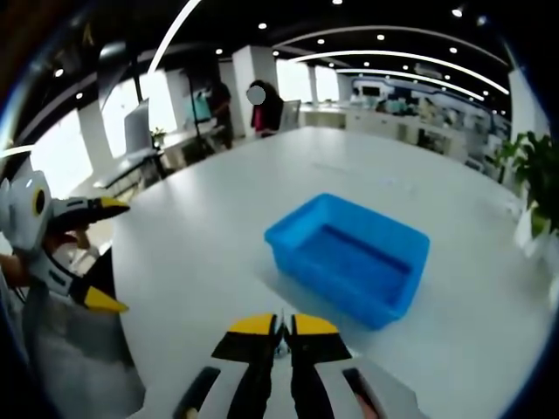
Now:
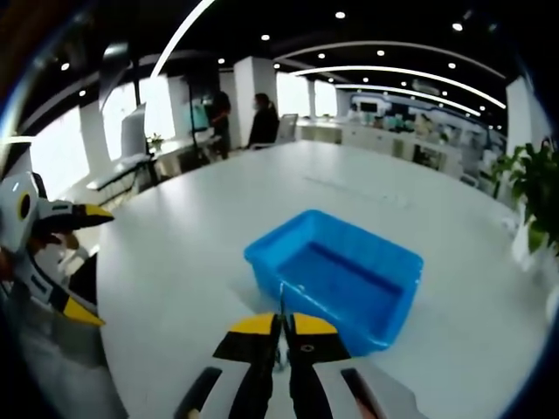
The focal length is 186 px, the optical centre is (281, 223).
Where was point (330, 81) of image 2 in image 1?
[331, 66]
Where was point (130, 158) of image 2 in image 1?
[136, 153]
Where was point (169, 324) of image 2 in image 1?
[191, 310]
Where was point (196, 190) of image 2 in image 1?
[204, 181]
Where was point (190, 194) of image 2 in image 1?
[199, 184]
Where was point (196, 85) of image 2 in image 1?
[196, 77]
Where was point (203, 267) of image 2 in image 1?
[222, 253]
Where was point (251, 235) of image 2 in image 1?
[265, 220]
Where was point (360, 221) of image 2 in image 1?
[369, 204]
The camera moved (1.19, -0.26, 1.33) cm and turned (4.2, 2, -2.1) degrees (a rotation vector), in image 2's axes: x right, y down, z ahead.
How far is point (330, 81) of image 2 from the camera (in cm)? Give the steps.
Match in image 1: (331, 66)
Lens distortion: too large to triangulate
Depth ≈ 415.2 cm
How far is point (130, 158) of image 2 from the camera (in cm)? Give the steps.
Match in image 1: (136, 153)
Lens distortion: too large to triangulate
Depth ≈ 60.9 cm
